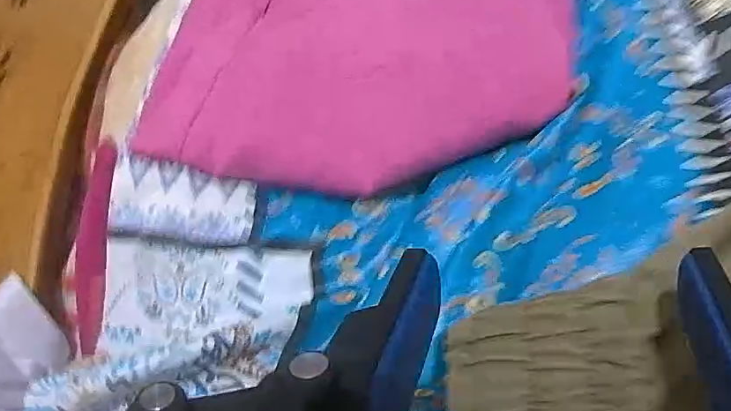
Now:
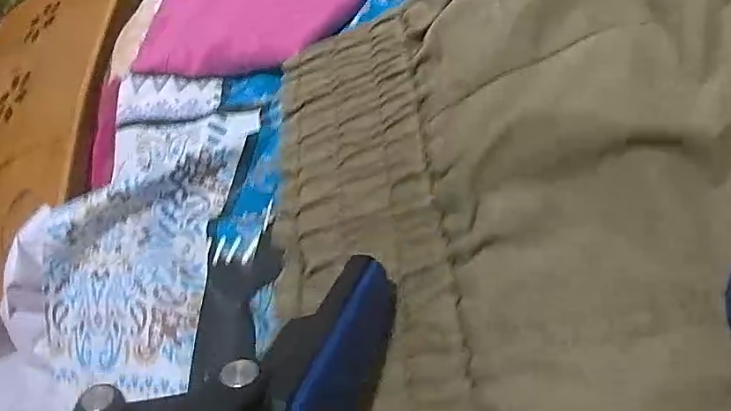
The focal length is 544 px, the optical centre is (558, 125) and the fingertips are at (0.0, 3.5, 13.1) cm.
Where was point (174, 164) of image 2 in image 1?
[198, 346]
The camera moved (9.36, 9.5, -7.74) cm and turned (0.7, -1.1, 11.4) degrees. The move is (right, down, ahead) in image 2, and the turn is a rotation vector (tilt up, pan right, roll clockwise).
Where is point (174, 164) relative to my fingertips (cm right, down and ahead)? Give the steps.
Match in image 1: (198, 346)
Lens distortion: too large to triangulate
Depth by eye: about 24.6 cm
Right of the camera: about -21.3 cm
Down from the camera: about 2.2 cm
Offset = (right, down, depth) - fingertips = (-21.3, 2.2, 24.6) - (0.0, 3.5, 13.1) = (-21.3, -1.3, 11.5) cm
Between the fingers? no
